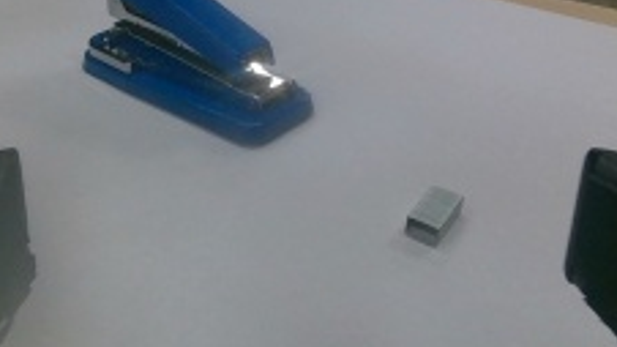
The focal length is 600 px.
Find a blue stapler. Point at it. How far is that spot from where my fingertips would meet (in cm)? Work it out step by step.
Where the fingertips would meet: pixel (289, 167), depth ≈ 11.2 cm
Blue stapler: pixel (181, 53), depth ≈ 30.1 cm
Ahead = object depth - fingertip depth = 30.1 - 11.2 = 18.9 cm
Right of the fingertips ≈ -3.9 cm
Down from the fingertips ≈ -4.7 cm
Distance = sqrt(ahead^2 + right^2 + down^2) = sqrt(18.9^2 + (-3.9)^2 + (-4.7)^2) = 19.9 cm
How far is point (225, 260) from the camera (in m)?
0.208
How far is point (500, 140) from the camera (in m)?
0.274
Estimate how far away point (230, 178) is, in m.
0.249
